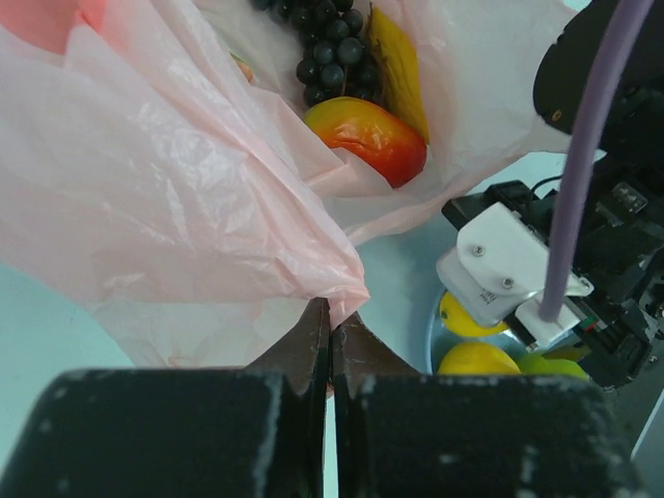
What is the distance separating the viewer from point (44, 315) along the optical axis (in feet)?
0.909

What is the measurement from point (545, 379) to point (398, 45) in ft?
1.079

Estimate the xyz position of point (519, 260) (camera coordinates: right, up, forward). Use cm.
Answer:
(8.4, -0.4, 18.5)

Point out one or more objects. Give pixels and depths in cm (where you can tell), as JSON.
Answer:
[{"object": "red-orange fruit", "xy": [368, 135], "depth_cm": 29.4}, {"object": "bag", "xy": [156, 187]}, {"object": "yellow banana", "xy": [399, 62], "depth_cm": 31.7}]

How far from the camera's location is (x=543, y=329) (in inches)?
7.05

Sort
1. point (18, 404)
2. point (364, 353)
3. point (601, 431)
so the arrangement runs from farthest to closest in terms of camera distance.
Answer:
point (18, 404), point (364, 353), point (601, 431)

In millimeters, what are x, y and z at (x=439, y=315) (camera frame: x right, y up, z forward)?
(95, -58, 372)

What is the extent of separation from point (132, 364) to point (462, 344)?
0.263m

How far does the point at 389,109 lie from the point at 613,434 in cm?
33.9

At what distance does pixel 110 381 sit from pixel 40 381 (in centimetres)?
31.5

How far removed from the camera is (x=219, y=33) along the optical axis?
30.7 cm

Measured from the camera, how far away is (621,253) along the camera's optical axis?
0.715 ft

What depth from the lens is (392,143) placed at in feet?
0.998

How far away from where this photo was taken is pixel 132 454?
0.100 ft

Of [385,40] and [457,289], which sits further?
[385,40]

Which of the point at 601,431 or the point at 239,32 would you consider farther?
the point at 239,32

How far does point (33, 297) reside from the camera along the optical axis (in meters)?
0.275

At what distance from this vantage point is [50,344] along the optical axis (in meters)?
0.279
